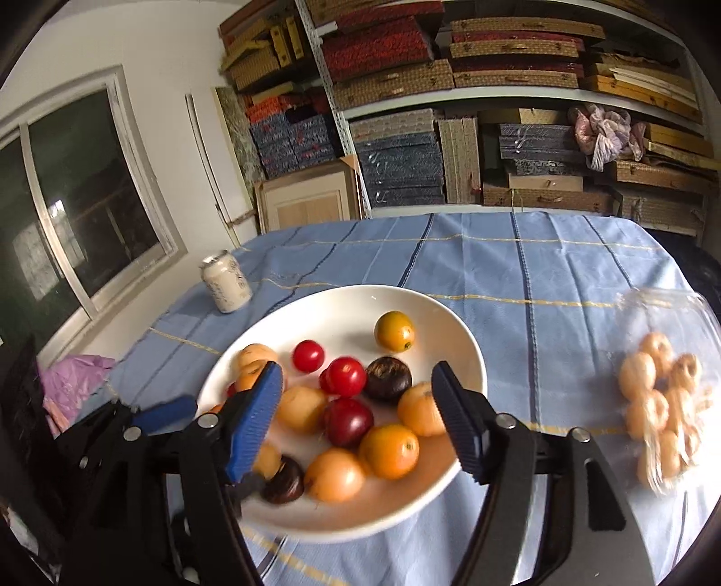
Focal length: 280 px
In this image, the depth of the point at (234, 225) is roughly 143.3 cm.
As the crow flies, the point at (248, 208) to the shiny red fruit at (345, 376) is 156.2 cm.
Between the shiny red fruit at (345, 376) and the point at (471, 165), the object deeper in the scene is the point at (471, 165).
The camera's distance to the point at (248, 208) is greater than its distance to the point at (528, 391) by 130.7 cm.
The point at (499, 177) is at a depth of 104.9 cm.
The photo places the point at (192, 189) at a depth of 117.7 cm.
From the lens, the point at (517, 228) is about 40.7 cm away.
